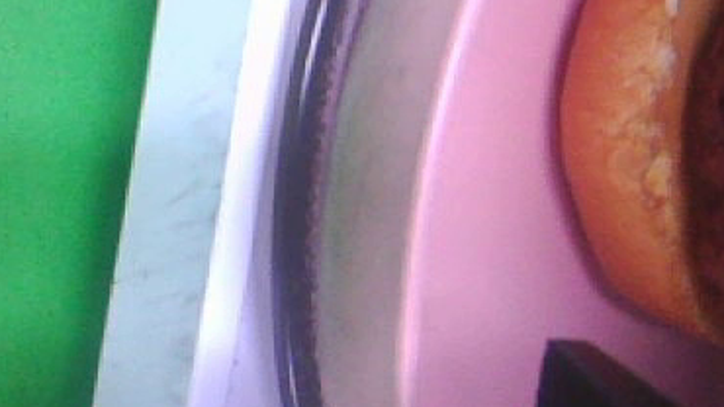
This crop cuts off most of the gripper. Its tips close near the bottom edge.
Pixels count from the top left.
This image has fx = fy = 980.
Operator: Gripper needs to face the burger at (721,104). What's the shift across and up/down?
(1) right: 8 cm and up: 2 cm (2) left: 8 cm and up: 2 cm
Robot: 1
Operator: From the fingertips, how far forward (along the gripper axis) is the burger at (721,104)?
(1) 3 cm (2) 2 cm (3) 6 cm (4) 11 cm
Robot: 3
